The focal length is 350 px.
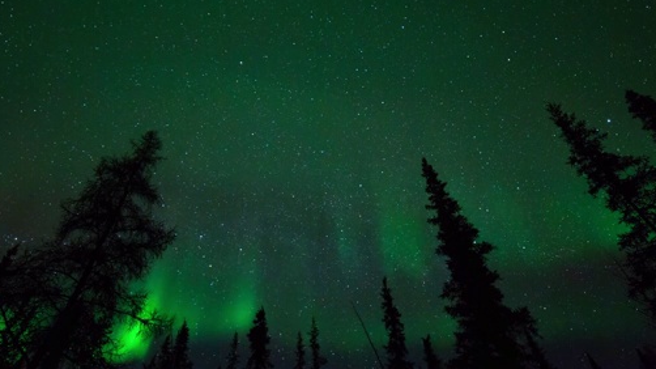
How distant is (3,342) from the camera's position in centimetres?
717

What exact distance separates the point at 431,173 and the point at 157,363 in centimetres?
3842

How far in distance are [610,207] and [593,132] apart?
349cm

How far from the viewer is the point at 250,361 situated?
3540 centimetres

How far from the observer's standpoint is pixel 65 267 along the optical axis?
886cm

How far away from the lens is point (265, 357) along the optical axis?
35.3 meters

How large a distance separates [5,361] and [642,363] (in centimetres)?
7258

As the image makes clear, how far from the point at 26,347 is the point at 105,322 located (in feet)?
5.40

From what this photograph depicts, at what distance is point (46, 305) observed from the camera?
8255 mm

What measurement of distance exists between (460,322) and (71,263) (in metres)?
16.3

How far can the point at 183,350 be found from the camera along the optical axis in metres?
34.2

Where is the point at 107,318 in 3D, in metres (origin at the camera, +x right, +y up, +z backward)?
(-5.82, -3.50, -9.07)

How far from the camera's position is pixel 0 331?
721cm

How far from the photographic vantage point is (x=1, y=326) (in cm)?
753

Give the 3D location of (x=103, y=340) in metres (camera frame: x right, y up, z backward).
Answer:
(-5.67, -3.91, -8.70)

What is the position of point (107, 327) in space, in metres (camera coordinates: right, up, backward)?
(-5.71, -3.67, -8.91)

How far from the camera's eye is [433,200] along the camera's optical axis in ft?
67.0
